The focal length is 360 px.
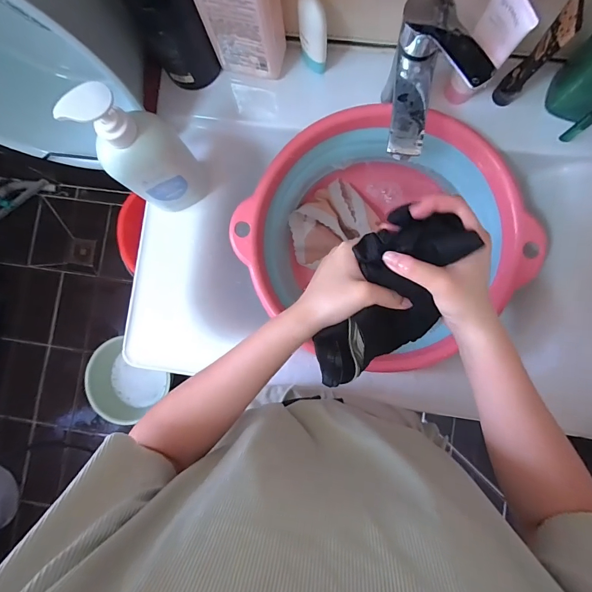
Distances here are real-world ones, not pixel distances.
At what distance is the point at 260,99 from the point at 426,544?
58.2 centimetres

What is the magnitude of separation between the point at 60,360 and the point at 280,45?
152.6 cm

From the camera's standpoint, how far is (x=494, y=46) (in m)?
0.39

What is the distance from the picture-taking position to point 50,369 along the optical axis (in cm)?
147.4

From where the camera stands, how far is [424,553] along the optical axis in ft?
0.69

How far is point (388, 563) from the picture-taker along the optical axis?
20.4cm

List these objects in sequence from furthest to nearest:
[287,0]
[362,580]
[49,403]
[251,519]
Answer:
1. [49,403]
2. [287,0]
3. [251,519]
4. [362,580]

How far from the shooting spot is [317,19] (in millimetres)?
429

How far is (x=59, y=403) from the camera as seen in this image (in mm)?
1524

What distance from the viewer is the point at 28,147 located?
0.64 metres

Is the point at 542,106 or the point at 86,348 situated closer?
the point at 542,106

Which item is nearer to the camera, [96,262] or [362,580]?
[362,580]

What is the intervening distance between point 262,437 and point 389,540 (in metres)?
0.13

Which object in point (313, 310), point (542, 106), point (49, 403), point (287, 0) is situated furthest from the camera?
point (49, 403)

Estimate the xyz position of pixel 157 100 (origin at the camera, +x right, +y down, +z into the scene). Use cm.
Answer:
(-20.9, -29.7, 54.1)

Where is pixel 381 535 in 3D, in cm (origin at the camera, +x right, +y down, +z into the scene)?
(5.3, 14.7, 21.8)

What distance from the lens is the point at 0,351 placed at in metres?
1.52

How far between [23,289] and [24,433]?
1.953 ft

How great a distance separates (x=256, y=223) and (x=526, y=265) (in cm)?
36.2

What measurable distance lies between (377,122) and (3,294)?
1692 mm

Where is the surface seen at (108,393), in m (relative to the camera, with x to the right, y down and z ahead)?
(-0.727, 0.378, 1.385)

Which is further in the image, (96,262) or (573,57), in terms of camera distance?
(96,262)

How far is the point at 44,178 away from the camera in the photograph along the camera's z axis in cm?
148.6
